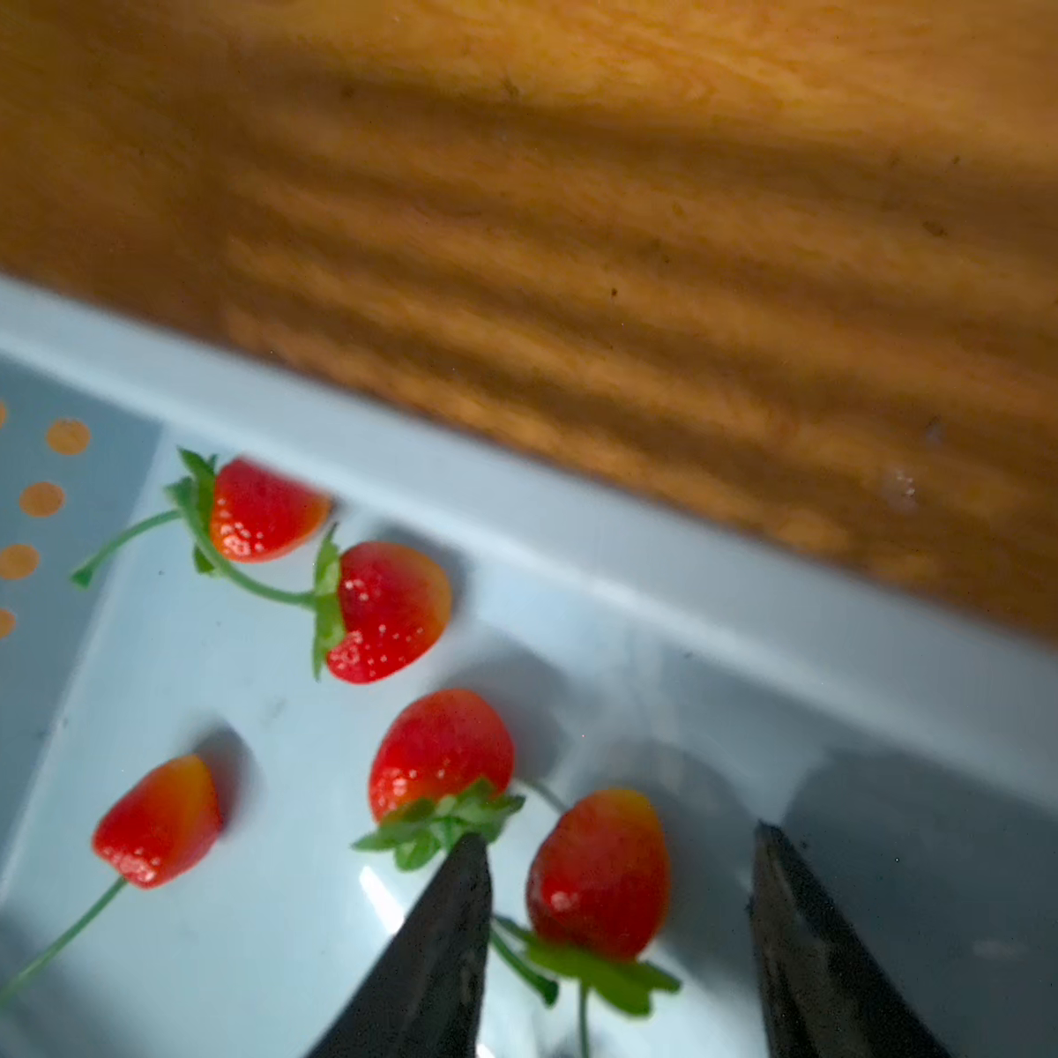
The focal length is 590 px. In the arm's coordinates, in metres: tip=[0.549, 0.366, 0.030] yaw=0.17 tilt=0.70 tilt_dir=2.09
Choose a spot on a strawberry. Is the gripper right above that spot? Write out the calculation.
Strawberry: at (600, 879)
Going straight down, the gripper lands at: (600, 864)
Offset right in the picture ≈ 0.001 m
Offset up in the picture ≈ -0.001 m
Picture right, in the arm's axes = (cos(yaw), sin(yaw)) = (cos(0.17), sin(0.17)) = (0.986, 0.169)
Picture up, in the arm's axes = (-sin(yaw), cos(yaw)) = (-0.169, 0.986)
Move = offset right * picture right + offset up * picture up = 0.001 * (0.986, 0.169) + (-0.001) * (-0.169, 0.986) = (0.001, -0.001) m
New position = tip + move = (0.549, 0.366) + (0.001, -0.001) = (0.550, 0.365) m
Length of the move = sqrt(0.001^2 + (-0.001)^2) = 0.001 m
Lined up (within 0.02 m)? 0.001 < 0.02, so yes
